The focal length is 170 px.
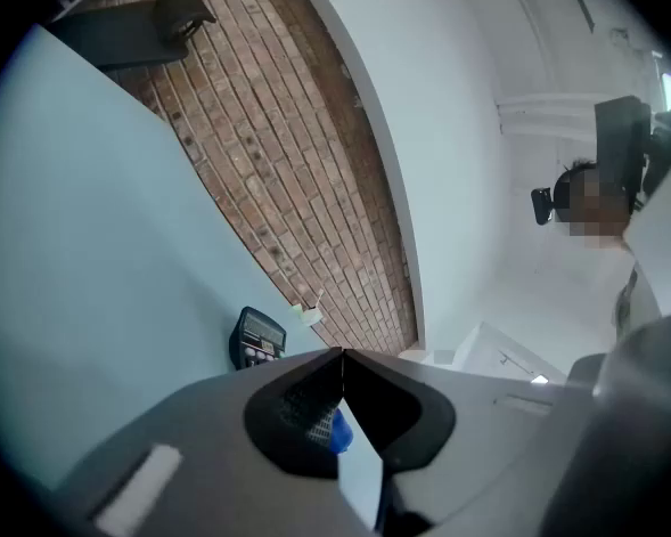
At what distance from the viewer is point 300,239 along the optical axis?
2.321 feet

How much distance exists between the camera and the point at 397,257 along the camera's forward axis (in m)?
0.998

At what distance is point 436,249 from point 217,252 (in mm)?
1031

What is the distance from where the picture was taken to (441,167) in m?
0.694

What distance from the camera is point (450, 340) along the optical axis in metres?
1.565

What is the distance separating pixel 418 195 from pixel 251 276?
763 millimetres

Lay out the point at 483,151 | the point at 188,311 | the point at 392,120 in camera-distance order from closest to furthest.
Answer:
the point at 188,311 → the point at 392,120 → the point at 483,151

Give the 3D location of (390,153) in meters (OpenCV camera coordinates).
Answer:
(0.220, -0.471, 0.606)

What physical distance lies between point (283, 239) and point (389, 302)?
2.690 ft

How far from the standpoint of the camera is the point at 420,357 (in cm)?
149.9

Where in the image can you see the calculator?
(258,338)

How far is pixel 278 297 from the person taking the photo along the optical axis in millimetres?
691

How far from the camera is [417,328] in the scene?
1.397 m

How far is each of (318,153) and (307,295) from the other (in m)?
0.631

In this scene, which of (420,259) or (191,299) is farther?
(420,259)

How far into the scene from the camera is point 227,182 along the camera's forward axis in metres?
0.507

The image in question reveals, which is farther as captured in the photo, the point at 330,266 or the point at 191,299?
the point at 330,266

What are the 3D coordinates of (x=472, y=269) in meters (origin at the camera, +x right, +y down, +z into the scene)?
(1.186, 0.013, 1.256)
